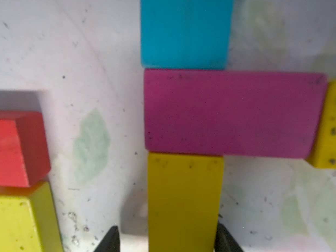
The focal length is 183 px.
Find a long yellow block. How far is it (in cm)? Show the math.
Pixel: (184, 207)
Opposite edges: (148, 218), (217, 220)
Apparent size = √((217 - 148)² + (220 - 218)²) = 69 px
Actual size ≈ 2.9 cm
Distance from the camera = focal length · actual size / apparent size = 183 · 2.9 / 69 = 7.7 cm
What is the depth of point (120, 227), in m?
0.10
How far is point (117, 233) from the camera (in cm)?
8.7
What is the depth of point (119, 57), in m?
0.08
